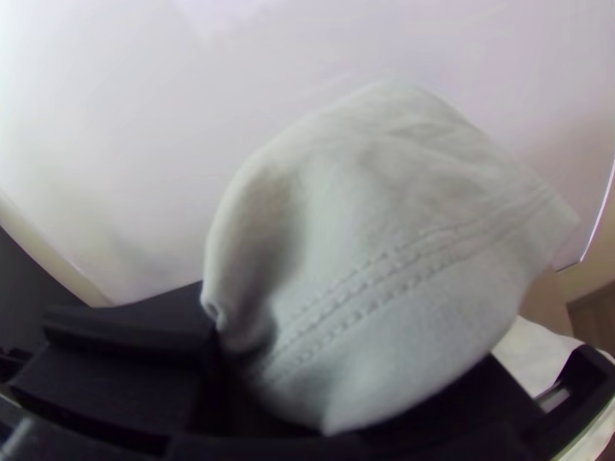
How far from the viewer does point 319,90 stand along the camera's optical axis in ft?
1.238

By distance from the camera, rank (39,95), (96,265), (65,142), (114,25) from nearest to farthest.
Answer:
(114,25)
(39,95)
(65,142)
(96,265)

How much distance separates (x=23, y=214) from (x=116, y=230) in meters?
0.647

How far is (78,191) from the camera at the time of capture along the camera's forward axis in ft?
1.988

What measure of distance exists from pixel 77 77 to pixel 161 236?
1.437 ft

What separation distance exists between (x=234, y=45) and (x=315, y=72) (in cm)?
11.9

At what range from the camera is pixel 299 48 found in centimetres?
33.2

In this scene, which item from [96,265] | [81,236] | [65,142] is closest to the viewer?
[65,142]

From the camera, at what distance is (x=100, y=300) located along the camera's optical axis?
124.0 centimetres

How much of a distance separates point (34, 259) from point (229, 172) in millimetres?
1623

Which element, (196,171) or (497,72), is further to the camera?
(196,171)

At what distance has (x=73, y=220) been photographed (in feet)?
2.340

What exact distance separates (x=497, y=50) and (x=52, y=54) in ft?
2.491

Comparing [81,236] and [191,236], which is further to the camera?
[81,236]

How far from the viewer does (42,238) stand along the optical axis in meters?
0.893

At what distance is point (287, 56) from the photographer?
34.3 centimetres

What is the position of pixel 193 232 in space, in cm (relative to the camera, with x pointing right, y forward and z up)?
(-26.2, 64.3, -0.9)

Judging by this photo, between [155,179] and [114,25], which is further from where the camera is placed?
[155,179]

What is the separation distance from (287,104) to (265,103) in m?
0.033

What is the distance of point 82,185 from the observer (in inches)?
22.96

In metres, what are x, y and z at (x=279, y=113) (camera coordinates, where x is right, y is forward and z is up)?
(-0.039, 0.409, 0.172)

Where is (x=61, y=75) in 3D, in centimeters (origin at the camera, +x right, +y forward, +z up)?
(-46.9, 35.4, 28.8)

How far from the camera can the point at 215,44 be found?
331mm
